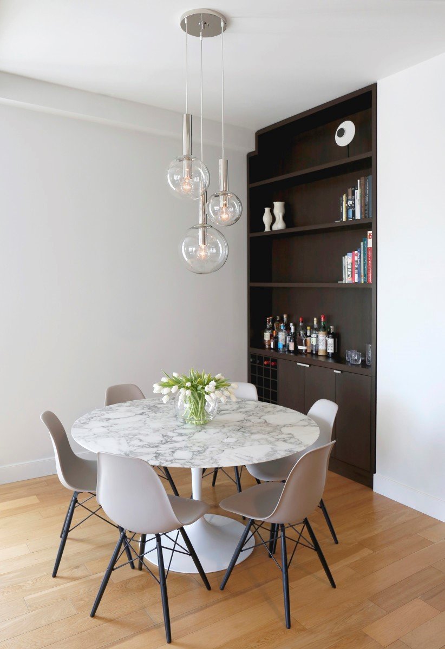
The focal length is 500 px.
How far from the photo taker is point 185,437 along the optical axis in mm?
2422

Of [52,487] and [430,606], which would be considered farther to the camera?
[52,487]

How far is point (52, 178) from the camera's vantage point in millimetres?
3674

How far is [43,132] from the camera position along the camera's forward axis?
361 centimetres

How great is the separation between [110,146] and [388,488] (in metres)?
3.27

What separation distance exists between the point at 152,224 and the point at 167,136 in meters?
0.75

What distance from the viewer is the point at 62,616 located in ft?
7.23

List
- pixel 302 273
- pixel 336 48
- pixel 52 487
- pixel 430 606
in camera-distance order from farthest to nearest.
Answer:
1. pixel 302 273
2. pixel 52 487
3. pixel 336 48
4. pixel 430 606

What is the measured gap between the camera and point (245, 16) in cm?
253

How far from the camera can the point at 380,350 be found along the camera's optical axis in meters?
3.43

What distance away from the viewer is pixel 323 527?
2986 millimetres

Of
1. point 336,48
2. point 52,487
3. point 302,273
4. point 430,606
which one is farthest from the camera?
point 302,273

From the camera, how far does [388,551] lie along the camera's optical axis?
272 cm

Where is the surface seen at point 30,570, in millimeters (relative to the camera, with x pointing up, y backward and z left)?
(-1269, -2561, 988)

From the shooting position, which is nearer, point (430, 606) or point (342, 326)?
point (430, 606)

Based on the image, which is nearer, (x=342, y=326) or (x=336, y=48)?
(x=336, y=48)

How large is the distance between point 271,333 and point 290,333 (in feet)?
0.78

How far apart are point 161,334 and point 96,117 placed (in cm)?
177

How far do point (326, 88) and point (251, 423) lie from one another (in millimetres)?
2422

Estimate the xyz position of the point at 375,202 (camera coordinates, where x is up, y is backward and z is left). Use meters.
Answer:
(0.85, -3.44, -1.06)

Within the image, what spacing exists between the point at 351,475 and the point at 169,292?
81.5 inches

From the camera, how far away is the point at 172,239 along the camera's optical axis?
425cm

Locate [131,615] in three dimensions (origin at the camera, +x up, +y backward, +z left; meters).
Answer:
(-1.29, -2.21, 0.41)
